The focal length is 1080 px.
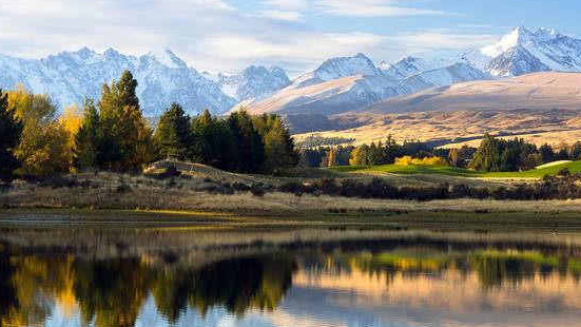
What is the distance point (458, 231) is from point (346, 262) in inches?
1047

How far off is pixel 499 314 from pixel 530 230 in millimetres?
45583

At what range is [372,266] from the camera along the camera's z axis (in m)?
45.5

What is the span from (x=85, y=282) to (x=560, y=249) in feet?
94.4

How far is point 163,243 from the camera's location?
58.5 m

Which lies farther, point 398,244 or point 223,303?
point 398,244

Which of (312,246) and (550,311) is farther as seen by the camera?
(312,246)

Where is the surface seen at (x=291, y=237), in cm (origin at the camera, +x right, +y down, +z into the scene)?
(9, 441, 6480)

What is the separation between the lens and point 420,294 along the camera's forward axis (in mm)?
35156

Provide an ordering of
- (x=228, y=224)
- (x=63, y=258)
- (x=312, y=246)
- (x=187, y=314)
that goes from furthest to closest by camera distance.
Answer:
(x=228, y=224) > (x=312, y=246) > (x=63, y=258) > (x=187, y=314)

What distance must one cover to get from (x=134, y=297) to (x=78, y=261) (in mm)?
13523

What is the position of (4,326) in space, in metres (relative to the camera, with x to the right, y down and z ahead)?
(-6.93, 3.94, 26.89)

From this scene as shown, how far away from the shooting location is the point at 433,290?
36478 mm

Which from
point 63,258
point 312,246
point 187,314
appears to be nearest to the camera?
point 187,314

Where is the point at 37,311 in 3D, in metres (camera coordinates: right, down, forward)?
(-6.75, 3.94, 29.53)

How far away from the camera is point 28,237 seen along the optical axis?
6089 cm

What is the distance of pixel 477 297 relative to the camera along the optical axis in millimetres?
34175

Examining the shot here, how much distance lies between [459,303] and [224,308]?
715 centimetres

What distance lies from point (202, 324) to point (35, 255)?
21821 mm

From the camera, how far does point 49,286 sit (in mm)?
35626

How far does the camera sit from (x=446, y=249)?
56212mm

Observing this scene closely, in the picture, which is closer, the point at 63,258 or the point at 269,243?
the point at 63,258

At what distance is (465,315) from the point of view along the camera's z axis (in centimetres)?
3000
